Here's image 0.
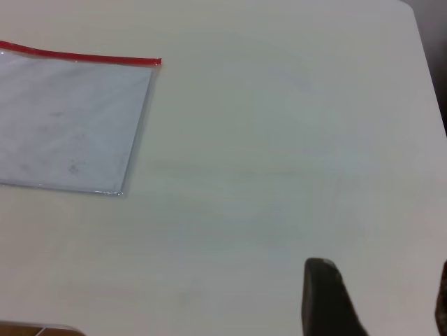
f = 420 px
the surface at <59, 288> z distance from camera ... 46.6 cm
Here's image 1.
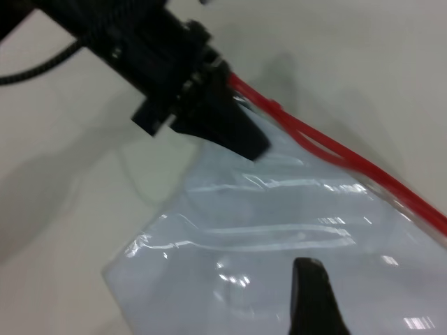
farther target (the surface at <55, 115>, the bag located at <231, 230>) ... the surface at <55, 115>
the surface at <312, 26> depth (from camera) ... 41.4 cm
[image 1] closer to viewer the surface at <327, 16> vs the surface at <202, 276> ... the surface at <202, 276>
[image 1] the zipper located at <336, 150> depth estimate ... 33.4 cm
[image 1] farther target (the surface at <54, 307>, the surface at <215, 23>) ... the surface at <215, 23>
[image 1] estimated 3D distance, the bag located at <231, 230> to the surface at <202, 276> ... 4.3 cm
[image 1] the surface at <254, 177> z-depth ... 35.8 cm
